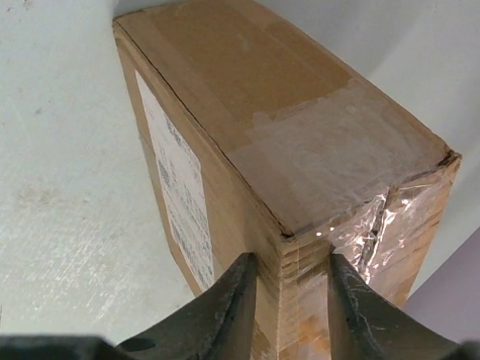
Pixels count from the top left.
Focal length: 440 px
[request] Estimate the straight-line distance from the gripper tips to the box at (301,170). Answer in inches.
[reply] 1.2in.
